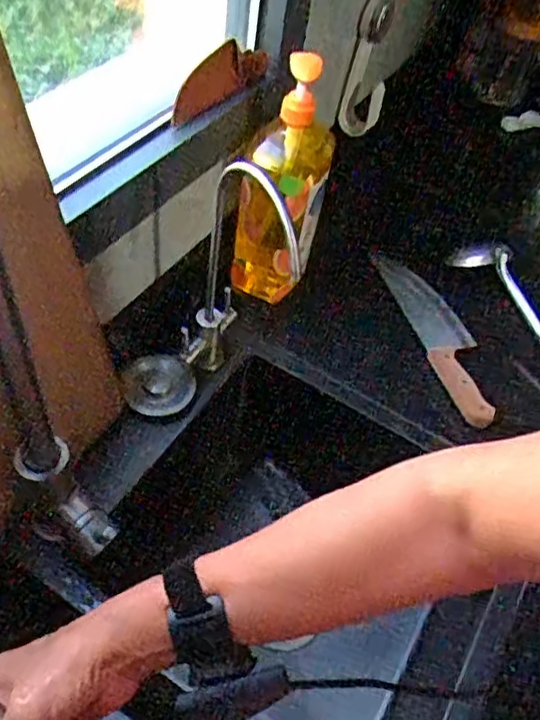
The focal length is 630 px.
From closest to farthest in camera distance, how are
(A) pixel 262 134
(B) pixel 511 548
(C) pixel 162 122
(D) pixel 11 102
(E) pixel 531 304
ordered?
1. (B) pixel 511 548
2. (D) pixel 11 102
3. (C) pixel 162 122
4. (A) pixel 262 134
5. (E) pixel 531 304

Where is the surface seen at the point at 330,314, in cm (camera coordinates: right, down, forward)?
(7.8, -5.9, 82.9)

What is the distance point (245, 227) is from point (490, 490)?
19.02 inches

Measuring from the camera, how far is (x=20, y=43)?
2337mm

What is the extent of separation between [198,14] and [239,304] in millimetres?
341

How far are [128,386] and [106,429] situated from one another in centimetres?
5.5

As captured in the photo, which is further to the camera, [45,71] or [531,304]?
[45,71]

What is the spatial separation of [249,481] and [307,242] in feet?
0.98

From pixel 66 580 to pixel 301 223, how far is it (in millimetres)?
459

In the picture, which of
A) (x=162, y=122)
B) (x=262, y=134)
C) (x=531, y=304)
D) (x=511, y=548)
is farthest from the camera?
(x=531, y=304)

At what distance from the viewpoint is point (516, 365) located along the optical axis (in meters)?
0.80

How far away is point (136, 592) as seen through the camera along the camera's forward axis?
386mm

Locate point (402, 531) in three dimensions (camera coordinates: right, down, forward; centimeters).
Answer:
(7.4, 9.7, 35.9)

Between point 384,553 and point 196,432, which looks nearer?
point 384,553

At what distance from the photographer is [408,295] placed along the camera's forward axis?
84.1cm

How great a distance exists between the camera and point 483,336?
2.688ft

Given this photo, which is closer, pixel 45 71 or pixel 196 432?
pixel 196 432

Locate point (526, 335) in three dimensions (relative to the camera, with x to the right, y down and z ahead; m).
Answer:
(0.322, -0.031, 0.816)

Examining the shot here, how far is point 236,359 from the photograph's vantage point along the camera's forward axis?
0.77 metres

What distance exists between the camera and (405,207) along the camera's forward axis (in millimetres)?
760

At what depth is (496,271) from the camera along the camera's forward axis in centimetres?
85.3

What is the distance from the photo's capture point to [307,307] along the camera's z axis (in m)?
0.82

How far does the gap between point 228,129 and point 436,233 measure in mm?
307
